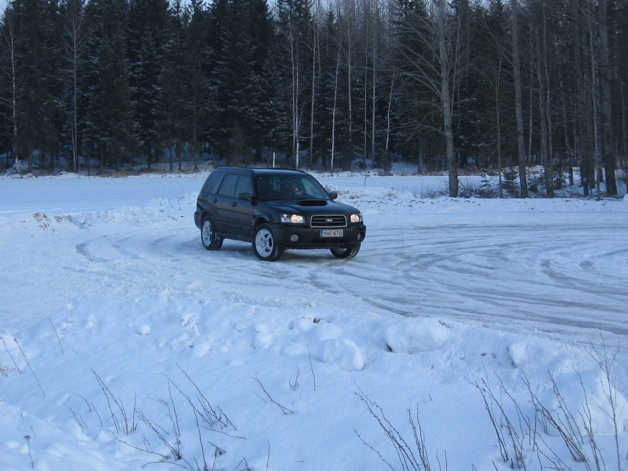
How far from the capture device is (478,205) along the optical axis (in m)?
22.6

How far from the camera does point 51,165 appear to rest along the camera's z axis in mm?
55438

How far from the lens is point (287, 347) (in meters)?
5.27

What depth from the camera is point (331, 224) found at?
11.1 metres

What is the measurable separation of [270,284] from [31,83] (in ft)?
170

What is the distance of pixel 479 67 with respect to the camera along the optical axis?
41.2 meters

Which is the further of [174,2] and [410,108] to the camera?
[174,2]

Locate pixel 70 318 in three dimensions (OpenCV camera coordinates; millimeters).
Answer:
(-2722, 922, 6477)

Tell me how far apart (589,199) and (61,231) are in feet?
66.7

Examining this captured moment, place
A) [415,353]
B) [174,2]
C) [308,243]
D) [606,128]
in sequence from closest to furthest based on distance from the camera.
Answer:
[415,353] → [308,243] → [606,128] → [174,2]

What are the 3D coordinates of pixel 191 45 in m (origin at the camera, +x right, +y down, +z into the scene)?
(-12.15, -18.81, 57.31)

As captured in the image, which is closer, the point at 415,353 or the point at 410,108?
the point at 415,353

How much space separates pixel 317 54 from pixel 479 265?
48074 mm

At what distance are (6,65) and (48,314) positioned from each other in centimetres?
5332

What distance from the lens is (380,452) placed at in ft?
12.1

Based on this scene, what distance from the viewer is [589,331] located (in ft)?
20.2

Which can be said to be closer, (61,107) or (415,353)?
(415,353)

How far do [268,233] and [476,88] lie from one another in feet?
155

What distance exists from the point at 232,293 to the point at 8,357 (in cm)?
317

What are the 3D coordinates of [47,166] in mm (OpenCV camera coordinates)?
(-26185, -6788, 57062)

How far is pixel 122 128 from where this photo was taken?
52.6m

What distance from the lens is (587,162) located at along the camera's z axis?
2805 centimetres

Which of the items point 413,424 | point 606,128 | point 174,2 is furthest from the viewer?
point 174,2
